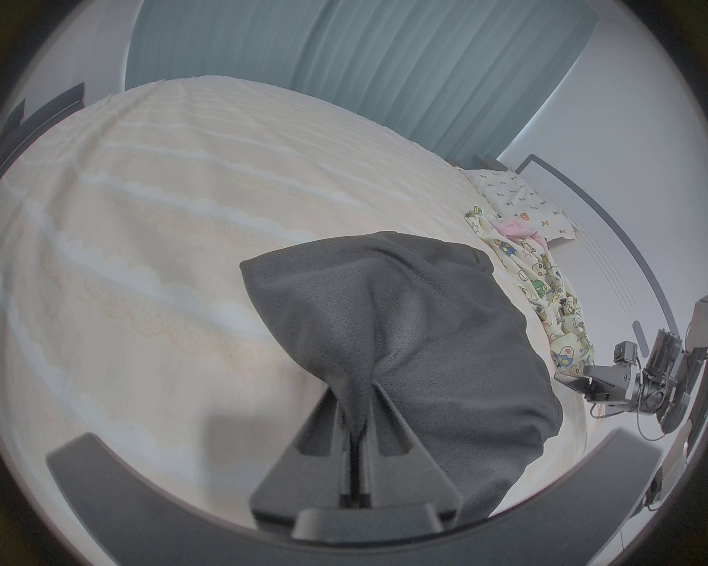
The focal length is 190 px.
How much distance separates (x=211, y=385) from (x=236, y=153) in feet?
0.77

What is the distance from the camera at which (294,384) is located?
0.284 ft

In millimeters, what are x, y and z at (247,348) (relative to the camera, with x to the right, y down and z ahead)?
(-53, 33, 86)

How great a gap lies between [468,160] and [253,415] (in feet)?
6.35

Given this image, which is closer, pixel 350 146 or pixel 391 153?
pixel 350 146

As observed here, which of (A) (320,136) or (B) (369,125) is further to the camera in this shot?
(B) (369,125)

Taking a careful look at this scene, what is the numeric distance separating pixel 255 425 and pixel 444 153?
1.80 metres

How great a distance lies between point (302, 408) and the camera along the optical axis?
0.268 ft

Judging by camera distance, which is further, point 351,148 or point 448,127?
point 448,127

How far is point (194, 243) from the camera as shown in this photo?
101mm

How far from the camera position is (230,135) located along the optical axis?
192mm

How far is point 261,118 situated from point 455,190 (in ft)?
1.90

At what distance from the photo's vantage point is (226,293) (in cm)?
9.6

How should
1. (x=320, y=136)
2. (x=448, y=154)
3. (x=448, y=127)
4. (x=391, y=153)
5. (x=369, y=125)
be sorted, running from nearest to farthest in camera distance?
(x=320, y=136) → (x=391, y=153) → (x=369, y=125) → (x=448, y=127) → (x=448, y=154)

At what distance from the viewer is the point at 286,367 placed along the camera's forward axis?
0.295ft

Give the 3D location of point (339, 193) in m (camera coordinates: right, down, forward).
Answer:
(-0.016, -0.101, 0.203)

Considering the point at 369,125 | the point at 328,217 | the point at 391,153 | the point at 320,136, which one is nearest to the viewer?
the point at 328,217

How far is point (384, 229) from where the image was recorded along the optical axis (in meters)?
0.20

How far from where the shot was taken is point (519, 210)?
691 millimetres

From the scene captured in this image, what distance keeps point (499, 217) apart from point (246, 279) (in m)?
0.53

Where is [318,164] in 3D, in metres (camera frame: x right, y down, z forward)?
(-0.048, -0.161, 0.230)

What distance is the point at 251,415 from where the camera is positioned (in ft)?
0.23

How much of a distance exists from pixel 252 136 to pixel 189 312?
269 millimetres
